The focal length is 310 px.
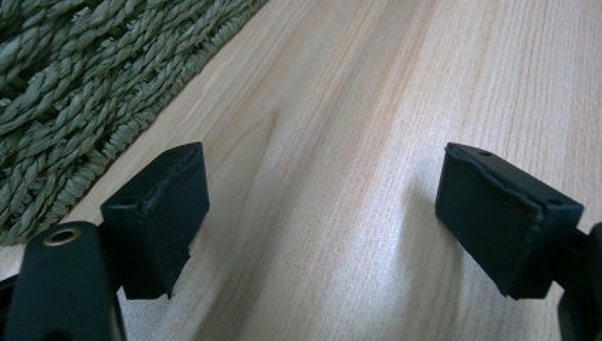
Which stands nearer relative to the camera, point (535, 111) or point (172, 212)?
point (172, 212)

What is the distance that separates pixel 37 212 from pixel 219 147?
0.06 metres

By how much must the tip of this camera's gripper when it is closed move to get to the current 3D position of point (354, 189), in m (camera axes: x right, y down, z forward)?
(0.009, 0.005, -0.004)

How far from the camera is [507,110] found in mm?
122

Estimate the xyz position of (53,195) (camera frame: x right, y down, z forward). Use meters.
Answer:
(-0.078, 0.008, 0.096)

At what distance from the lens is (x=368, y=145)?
0.12 meters

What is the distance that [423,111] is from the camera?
12.1 cm

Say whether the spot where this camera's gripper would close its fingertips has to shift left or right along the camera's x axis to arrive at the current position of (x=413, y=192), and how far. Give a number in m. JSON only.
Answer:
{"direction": "right", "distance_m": 0.029}

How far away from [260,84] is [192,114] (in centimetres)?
2.9

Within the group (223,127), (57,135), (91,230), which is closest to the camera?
(91,230)

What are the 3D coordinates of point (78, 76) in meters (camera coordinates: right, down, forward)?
(-0.063, -0.027, 0.086)

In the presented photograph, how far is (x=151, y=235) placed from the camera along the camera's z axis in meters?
0.06

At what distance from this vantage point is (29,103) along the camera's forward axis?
78 millimetres

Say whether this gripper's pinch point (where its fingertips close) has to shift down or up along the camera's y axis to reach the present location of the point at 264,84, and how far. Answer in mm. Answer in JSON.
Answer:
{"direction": "up", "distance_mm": 37}

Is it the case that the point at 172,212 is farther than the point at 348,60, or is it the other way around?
the point at 348,60

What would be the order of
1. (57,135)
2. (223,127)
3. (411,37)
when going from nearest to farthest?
1. (57,135)
2. (223,127)
3. (411,37)

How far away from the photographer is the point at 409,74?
0.13m

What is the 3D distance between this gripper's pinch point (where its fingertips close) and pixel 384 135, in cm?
2.7

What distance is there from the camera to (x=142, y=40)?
0.319 feet

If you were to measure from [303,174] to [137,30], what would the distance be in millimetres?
69

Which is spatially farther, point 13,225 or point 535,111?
point 535,111

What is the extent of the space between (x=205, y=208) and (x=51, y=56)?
0.06 meters

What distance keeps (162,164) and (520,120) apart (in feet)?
0.42

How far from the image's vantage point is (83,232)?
0.06 m

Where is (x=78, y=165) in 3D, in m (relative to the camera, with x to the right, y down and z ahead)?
(-0.073, -0.002, 0.100)

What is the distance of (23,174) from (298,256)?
3.25 inches

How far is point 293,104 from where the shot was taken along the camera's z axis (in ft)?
0.40
